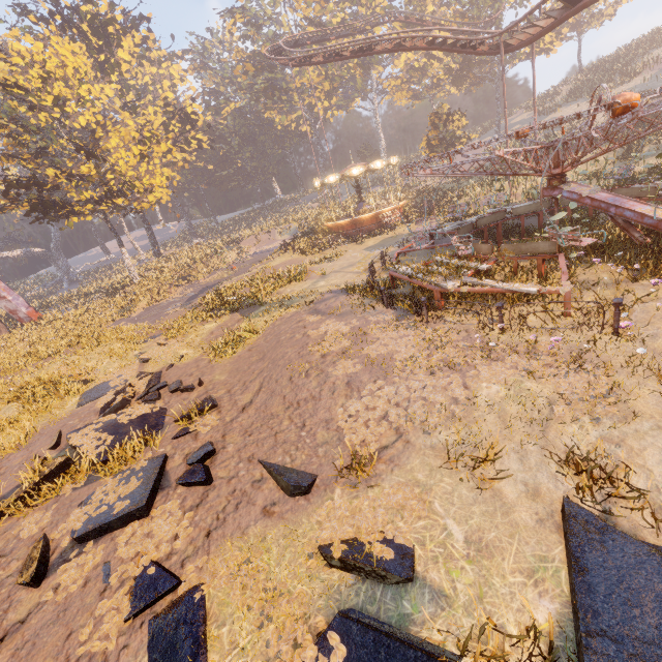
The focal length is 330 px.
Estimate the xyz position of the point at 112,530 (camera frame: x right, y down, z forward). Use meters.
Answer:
(-3.84, 3.50, 5.81)

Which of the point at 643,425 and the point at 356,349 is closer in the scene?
the point at 643,425

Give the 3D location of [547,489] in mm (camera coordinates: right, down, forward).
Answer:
(2882, 2112, 4402)

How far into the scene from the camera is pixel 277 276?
19766 millimetres

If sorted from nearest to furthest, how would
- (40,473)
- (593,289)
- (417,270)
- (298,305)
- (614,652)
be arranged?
(614,652)
(40,473)
(593,289)
(417,270)
(298,305)

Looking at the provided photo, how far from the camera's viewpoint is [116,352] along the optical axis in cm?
1438

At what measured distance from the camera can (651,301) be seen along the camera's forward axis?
7.14 m

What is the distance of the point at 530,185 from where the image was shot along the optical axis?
78.6 feet

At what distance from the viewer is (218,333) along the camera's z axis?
13859 mm

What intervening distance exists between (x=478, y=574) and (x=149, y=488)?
5715 millimetres

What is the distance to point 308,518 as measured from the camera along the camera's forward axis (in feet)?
16.4

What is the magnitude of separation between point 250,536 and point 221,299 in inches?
588

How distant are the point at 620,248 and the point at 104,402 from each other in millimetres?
16665

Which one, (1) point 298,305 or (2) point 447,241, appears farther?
(2) point 447,241

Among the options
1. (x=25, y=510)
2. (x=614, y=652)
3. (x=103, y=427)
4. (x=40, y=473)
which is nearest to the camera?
(x=614, y=652)

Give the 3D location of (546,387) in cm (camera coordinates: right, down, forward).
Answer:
(368, 96, 565)

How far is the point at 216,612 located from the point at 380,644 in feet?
6.89

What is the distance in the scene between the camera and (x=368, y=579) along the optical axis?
4012 millimetres

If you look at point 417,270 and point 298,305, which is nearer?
point 417,270

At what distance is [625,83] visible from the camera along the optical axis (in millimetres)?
39969

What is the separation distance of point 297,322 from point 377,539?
28.3ft

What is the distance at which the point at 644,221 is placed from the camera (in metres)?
9.05

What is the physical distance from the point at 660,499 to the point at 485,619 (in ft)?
8.68
